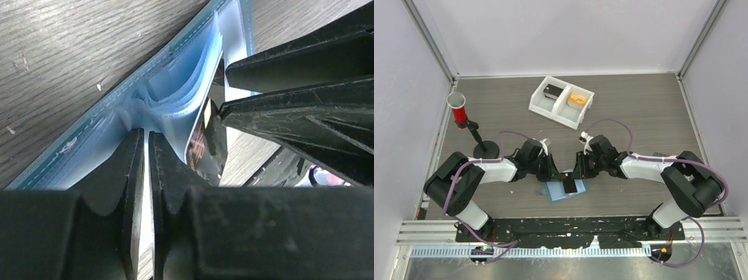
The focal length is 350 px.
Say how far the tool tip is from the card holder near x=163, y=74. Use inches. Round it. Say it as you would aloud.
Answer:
one inch
